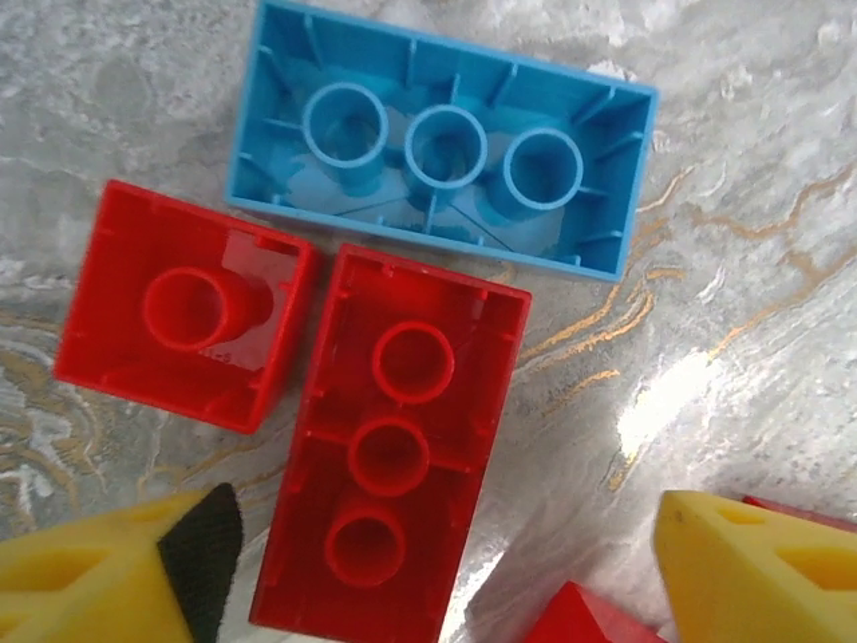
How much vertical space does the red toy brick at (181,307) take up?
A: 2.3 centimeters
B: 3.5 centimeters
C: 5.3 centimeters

A

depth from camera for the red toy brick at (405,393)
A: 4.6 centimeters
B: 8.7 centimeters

B

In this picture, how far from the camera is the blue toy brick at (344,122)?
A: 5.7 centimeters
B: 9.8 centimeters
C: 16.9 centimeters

B

